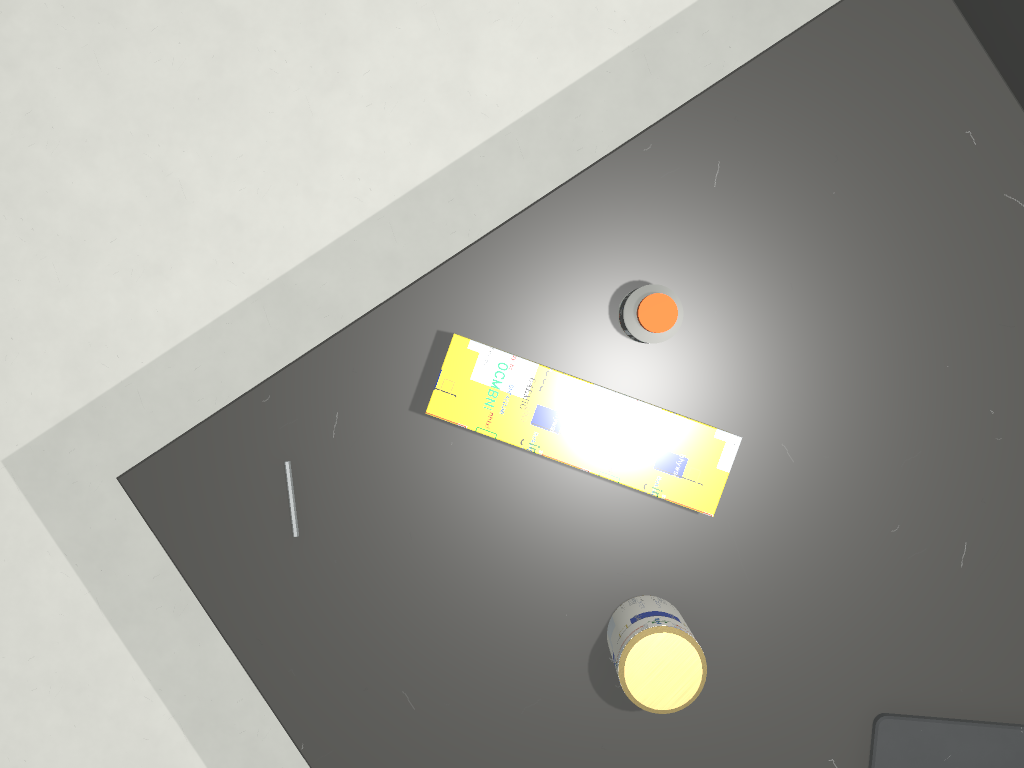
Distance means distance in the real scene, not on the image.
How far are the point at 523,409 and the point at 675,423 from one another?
0.119 metres

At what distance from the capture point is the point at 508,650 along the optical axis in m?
1.072

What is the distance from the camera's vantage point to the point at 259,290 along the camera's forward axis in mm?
1771

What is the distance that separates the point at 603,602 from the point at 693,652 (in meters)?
0.136

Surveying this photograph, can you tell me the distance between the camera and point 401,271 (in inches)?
69.68

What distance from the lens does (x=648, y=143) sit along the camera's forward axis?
1.058 metres

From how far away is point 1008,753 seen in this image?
106.3 cm

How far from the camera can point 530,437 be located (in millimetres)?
1001

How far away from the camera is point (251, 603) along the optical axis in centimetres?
107.1

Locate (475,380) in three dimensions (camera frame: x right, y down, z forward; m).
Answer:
(-0.028, -0.003, 0.999)

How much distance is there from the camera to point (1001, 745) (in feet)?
3.488

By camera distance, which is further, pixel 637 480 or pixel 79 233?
pixel 79 233

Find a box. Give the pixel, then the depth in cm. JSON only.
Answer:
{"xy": [583, 425], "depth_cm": 100.0}

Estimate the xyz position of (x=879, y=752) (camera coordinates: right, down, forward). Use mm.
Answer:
(305, 306, 1063)

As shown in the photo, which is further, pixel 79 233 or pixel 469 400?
pixel 79 233

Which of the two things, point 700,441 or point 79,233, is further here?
point 79,233

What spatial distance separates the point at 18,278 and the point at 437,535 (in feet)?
3.195

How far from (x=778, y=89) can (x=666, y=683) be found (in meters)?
0.488
